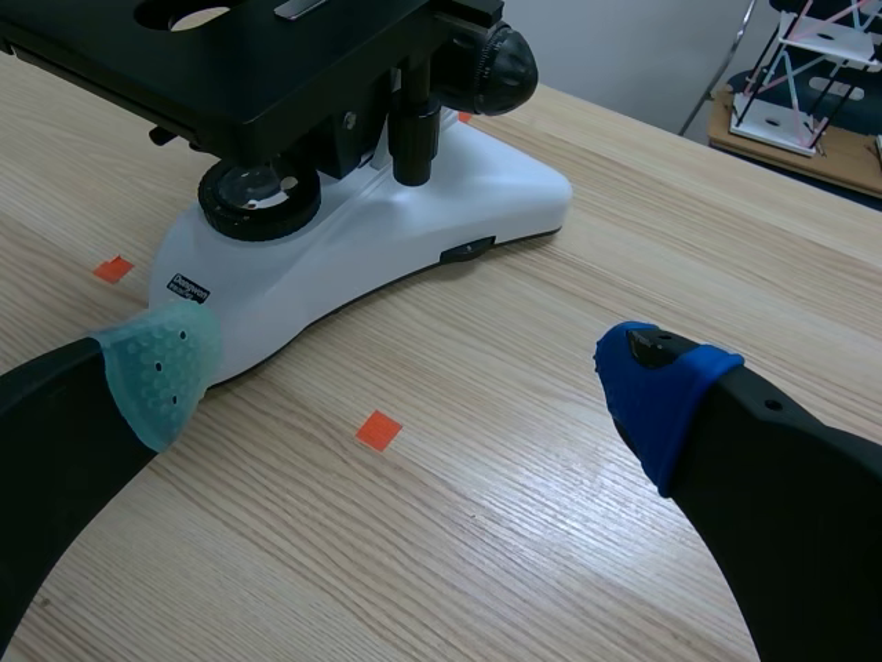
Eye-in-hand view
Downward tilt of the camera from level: 55°
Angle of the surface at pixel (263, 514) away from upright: 90°
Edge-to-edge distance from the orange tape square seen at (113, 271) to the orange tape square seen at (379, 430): 19.5 centimetres
